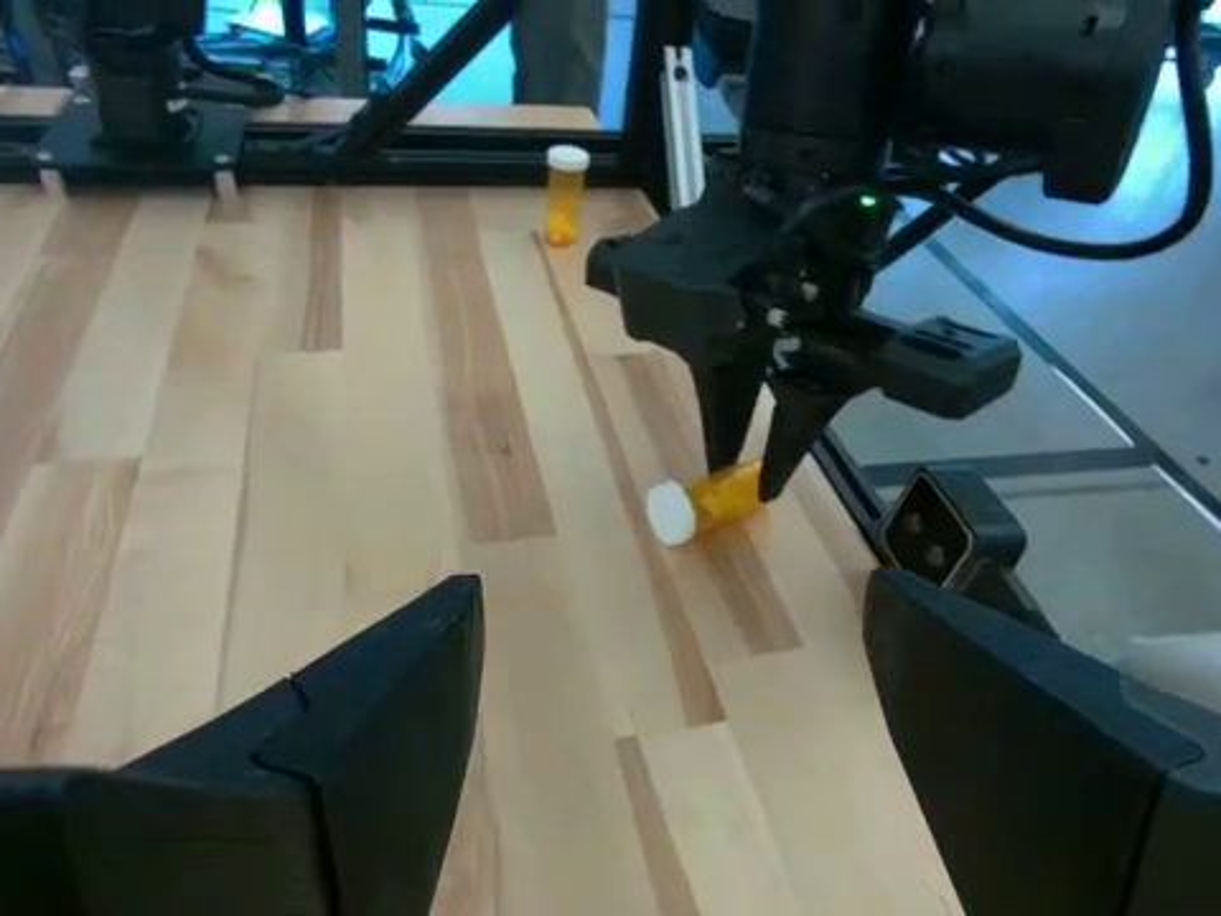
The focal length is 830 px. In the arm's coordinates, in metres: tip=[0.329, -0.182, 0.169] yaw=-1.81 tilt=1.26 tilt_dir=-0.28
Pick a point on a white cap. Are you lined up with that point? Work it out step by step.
White cap: pixel (672, 517)
Spot straight below the gripper: below the picture
Gap right in the picture ≈ 0.043 m
Gap up in the picture ≈ 0.199 m
Picture right, in the arm's axes = (cos(yaw), sin(yaw)) = (cos(-1.81), sin(-1.81)) = (-0.237, -0.972)
Picture up, in the arm's axes = (-sin(yaw), cos(yaw)) = (0.972, -0.237)
Move = gap right * picture right + gap up * picture up = 0.043 * (-0.237, -0.972) + 0.199 * (0.972, -0.237) = (0.183, -0.089) m
Goal = tip + move = (0.329, -0.182) + (0.183, -0.089) = (0.512, -0.271) m
Length of the move = sqrt(0.183^2 + (-0.089)^2) = 0.203 m
Lined up (within 0.02 m)? 0.203 >= 0.02, so no
